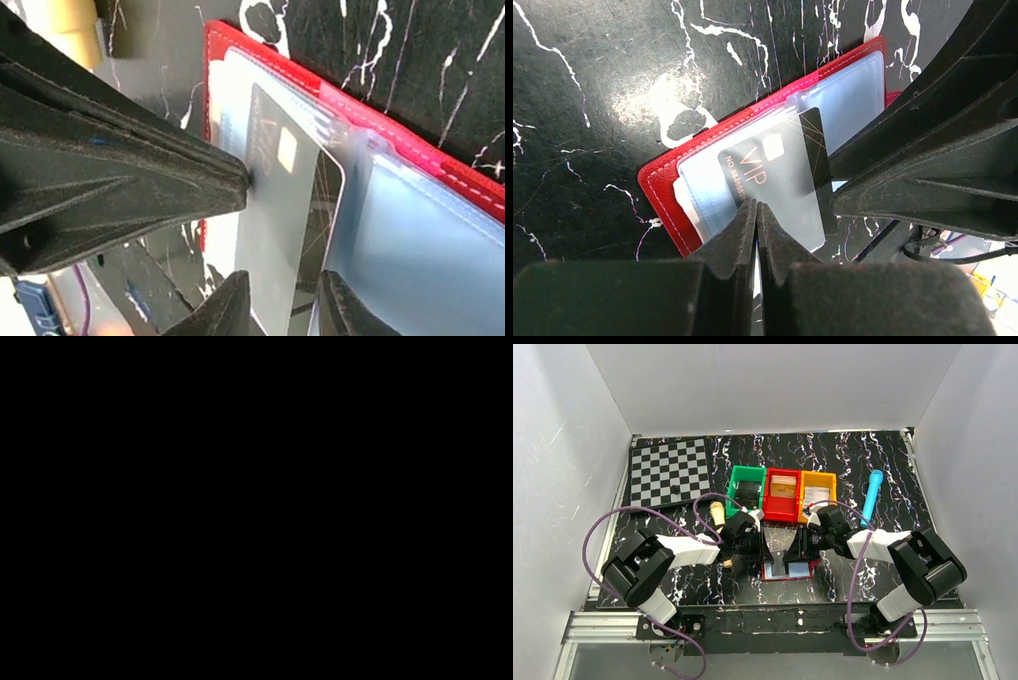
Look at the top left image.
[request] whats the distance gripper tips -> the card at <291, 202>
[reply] 2.4 centimetres
